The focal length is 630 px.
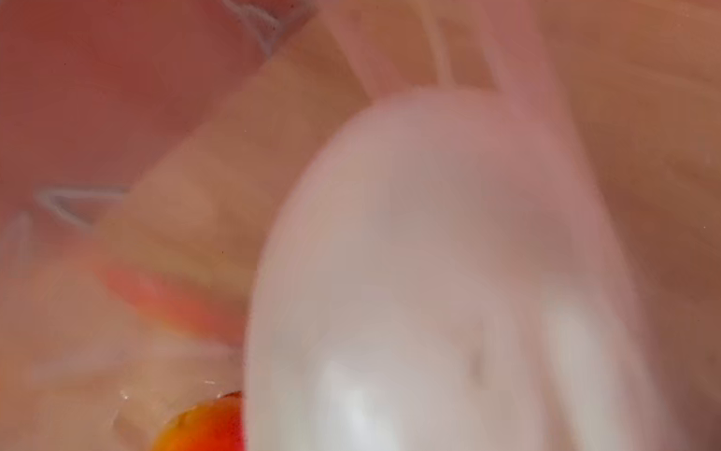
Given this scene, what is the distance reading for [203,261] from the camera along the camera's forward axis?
419 mm

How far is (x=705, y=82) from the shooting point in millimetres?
376

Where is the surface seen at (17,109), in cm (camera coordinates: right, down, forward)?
(-21.5, -7.0, 47.0)

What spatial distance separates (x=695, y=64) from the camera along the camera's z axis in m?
0.386

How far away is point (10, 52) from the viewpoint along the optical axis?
45.4cm

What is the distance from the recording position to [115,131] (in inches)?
20.52

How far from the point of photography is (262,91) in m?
0.499

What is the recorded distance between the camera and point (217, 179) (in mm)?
458

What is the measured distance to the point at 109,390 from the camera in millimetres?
384

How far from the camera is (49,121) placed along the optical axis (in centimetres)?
48.7
